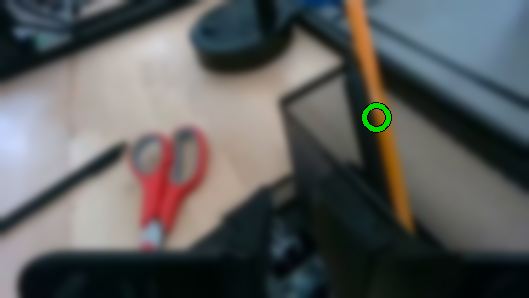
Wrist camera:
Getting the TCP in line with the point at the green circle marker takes 4 cm to the right and 3 cm up.
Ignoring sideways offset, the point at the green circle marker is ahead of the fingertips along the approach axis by 3 cm.
